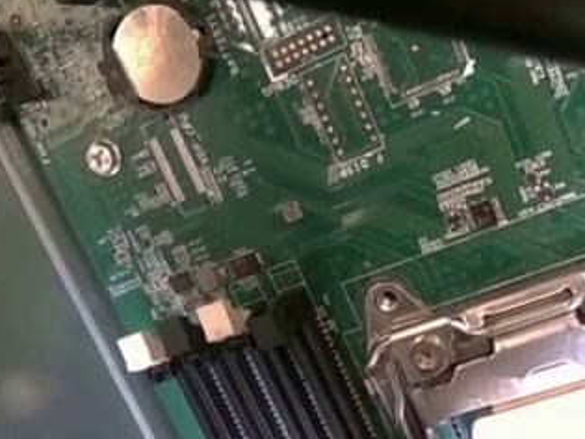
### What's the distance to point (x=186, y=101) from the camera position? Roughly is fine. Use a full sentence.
Relative to the camera, point (x=186, y=101) sits at a depth of 16 cm.

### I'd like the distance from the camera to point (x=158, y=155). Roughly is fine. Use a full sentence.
The range from the camera to point (x=158, y=155) is 16 cm.

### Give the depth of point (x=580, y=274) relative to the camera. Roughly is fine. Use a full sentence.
In this image, the depth of point (x=580, y=274) is roughly 14 cm.

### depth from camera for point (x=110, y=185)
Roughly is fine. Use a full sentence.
From where the picture was taken, point (x=110, y=185) is about 17 cm away.

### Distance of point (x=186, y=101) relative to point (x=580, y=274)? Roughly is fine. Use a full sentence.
A straight line from point (x=580, y=274) to point (x=186, y=101) would be 9 cm long.

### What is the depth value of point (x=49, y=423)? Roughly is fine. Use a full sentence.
The z-distance from the camera to point (x=49, y=423) is 15 cm.

